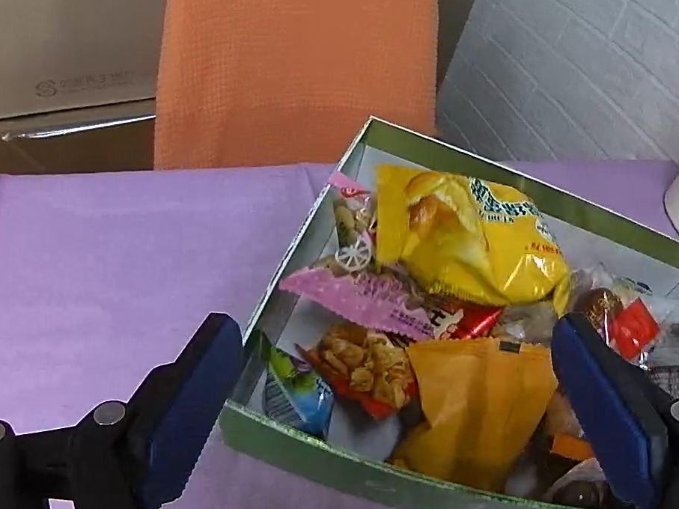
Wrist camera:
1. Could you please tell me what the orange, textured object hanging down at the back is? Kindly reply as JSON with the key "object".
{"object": "cloth"}
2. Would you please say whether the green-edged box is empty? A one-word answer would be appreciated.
No
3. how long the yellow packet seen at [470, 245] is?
8.8 cm
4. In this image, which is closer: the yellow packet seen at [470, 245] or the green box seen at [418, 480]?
The green box
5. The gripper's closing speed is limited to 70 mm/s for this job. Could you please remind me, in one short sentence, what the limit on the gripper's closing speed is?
The gripper's closing speed is limited to 70 mm/s.
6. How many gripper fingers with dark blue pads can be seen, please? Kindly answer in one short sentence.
Two gripper fingers with dark blue pads can be seen.
